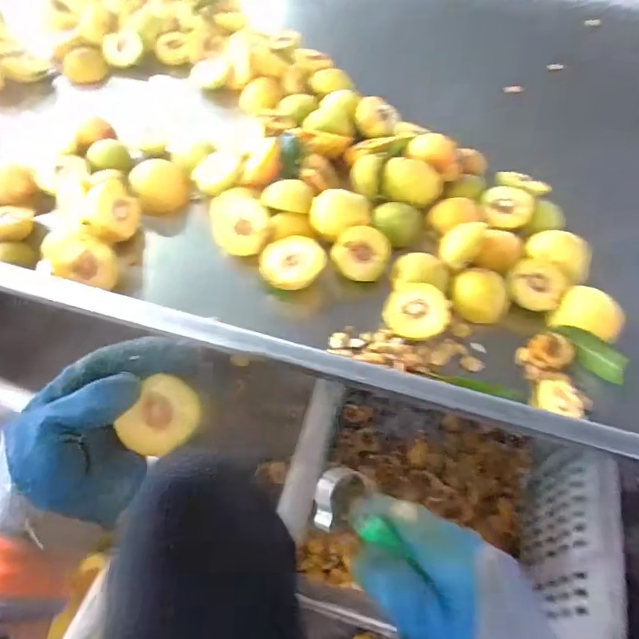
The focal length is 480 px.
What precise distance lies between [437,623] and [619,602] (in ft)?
1.161

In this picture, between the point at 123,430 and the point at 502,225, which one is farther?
the point at 502,225

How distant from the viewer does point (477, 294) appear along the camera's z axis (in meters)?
0.493

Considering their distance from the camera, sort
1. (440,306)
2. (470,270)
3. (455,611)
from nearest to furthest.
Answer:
(455,611) → (440,306) → (470,270)

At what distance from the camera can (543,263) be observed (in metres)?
0.511

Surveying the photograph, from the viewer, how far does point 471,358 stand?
0.481m

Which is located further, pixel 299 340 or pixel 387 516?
pixel 299 340

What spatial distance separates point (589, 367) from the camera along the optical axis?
475mm

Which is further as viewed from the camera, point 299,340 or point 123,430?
point 299,340

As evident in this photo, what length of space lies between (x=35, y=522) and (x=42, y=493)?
16 millimetres

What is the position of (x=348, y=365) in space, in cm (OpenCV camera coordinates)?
(2.7, 4.3, 44.2)

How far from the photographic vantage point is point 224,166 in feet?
1.933

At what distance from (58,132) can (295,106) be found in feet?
1.212

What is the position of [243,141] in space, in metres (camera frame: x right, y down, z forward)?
(-0.095, -0.222, 0.600)

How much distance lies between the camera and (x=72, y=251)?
1.634 ft

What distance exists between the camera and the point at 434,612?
0.842 feet

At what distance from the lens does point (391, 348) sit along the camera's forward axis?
0.476m

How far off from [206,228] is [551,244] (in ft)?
1.285

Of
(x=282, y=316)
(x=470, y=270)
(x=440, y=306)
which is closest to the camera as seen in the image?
(x=440, y=306)

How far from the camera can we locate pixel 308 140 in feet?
1.927

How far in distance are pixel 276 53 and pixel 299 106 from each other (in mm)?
115

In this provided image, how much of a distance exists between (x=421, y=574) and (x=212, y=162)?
50.4 cm

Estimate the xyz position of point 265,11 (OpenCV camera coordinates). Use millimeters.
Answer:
(-134, -762, 1187)
